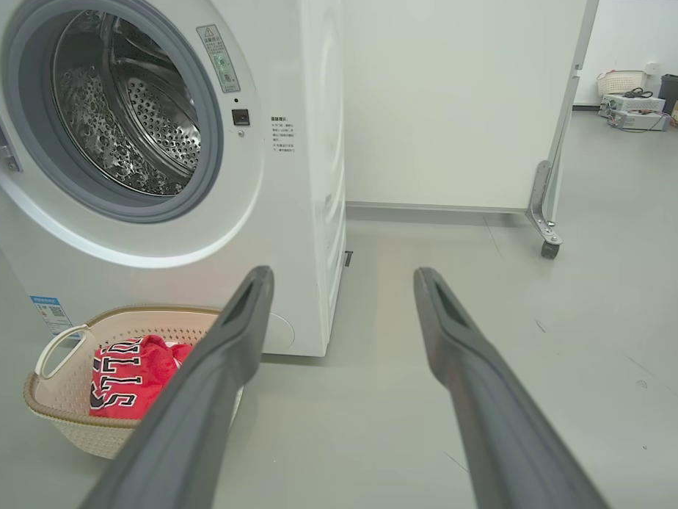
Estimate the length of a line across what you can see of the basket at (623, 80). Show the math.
Actual size ≈ 36.3 cm
Endpoints: (597, 84), (644, 78)
Size in pixels = √((644 − 597)² + (84 − 78)²) = 47 px
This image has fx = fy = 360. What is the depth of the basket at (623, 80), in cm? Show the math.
Depth = focal length × actual size / size in pixels = 360 × 36.3 / 47 = 278.0 cm
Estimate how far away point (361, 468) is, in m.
0.546
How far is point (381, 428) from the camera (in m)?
0.603
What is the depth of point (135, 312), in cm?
66.4
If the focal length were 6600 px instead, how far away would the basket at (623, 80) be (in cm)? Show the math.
Depth = focal length × actual size / size in pixels = 6600 × 36.3 / 47 = 5097.4 cm
